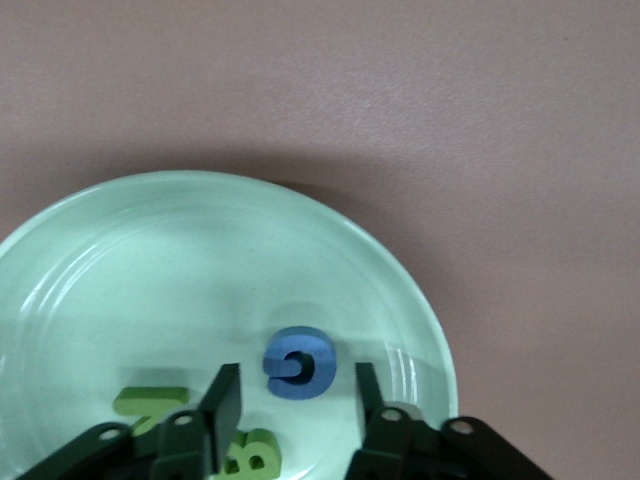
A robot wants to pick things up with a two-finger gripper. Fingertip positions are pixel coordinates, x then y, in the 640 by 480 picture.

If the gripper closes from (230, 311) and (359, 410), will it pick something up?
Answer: Yes

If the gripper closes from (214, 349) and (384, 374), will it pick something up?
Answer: No

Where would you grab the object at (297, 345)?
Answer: [[240, 358], [361, 363]]

